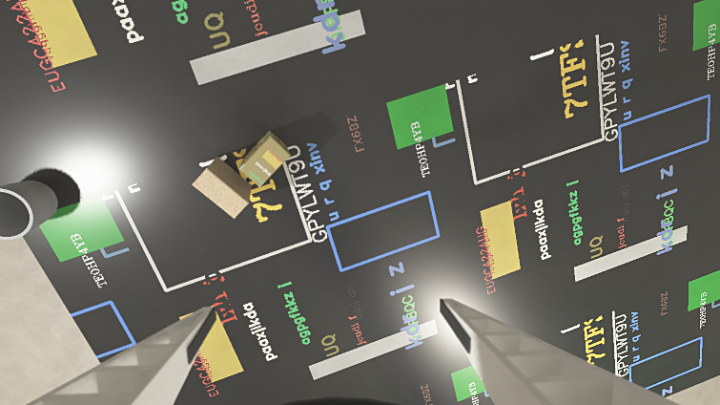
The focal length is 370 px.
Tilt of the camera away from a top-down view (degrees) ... 21°
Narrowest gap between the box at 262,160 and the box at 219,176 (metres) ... 0.013m
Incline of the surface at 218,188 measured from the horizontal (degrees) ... 0°
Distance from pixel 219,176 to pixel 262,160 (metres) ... 0.034m
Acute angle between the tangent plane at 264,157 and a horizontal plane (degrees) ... 0°
